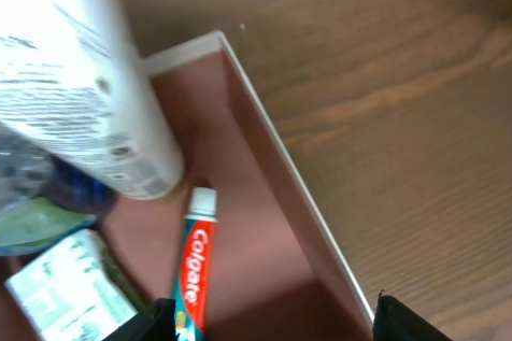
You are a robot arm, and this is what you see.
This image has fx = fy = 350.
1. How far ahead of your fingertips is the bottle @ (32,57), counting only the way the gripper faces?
The bottle @ (32,57) is 3.0 centimetres ahead.
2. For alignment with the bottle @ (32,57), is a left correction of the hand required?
Yes.
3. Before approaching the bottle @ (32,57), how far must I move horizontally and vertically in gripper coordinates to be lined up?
The gripper should go 6.3 centimetres to the left and 6.4 centimetres up.
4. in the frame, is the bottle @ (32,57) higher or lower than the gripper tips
The bottle @ (32,57) is higher in the frame.
